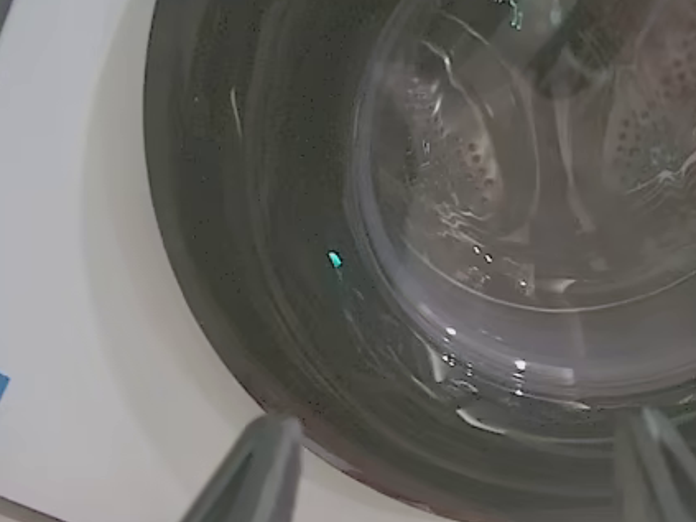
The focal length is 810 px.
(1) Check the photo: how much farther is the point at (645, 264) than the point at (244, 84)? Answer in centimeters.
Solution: 8.7cm
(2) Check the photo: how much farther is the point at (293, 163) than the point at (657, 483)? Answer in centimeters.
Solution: 35.6cm
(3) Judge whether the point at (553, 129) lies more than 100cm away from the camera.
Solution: no
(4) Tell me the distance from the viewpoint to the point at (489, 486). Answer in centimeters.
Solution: 52.6cm
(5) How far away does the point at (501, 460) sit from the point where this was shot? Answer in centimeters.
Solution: 52.0cm
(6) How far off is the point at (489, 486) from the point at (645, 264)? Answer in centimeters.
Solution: 17.9cm
